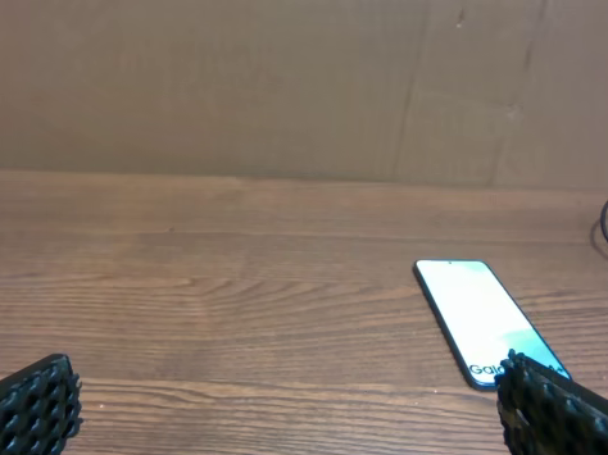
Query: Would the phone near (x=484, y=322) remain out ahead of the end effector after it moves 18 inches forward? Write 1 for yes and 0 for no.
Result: 0
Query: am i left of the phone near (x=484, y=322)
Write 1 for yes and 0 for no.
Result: 1
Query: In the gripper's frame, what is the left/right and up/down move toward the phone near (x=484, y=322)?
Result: 6.9 inches to the right, then 6.0 inches down
